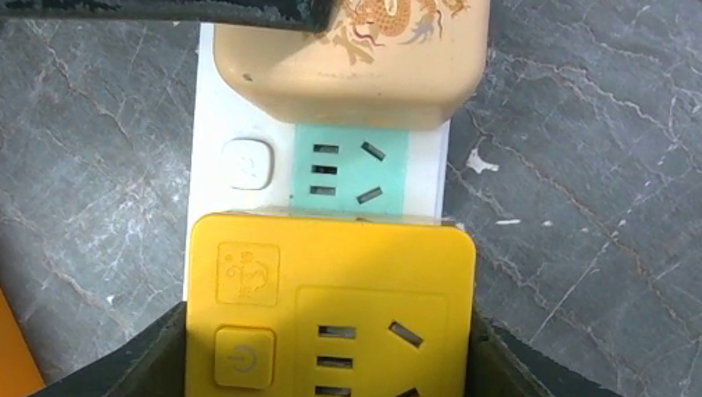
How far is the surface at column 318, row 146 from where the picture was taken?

roughly 171 mm

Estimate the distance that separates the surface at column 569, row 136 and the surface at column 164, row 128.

roughly 141 mm

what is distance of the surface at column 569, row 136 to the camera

roughly 206 mm

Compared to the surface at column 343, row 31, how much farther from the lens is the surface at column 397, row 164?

roughly 49 mm

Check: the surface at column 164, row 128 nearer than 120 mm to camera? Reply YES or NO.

NO

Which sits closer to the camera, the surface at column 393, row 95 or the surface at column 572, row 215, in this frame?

the surface at column 393, row 95

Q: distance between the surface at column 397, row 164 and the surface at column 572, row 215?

roughly 73 mm

